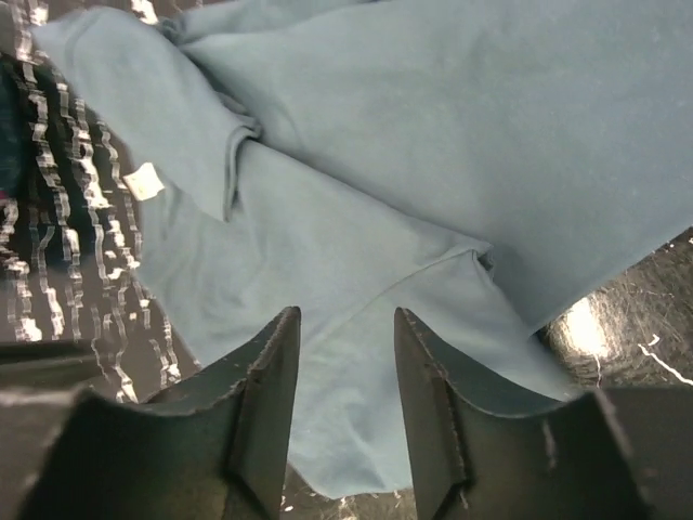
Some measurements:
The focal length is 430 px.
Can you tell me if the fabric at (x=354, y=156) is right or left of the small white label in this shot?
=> Right.
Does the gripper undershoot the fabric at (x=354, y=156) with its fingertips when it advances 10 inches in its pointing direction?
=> No.
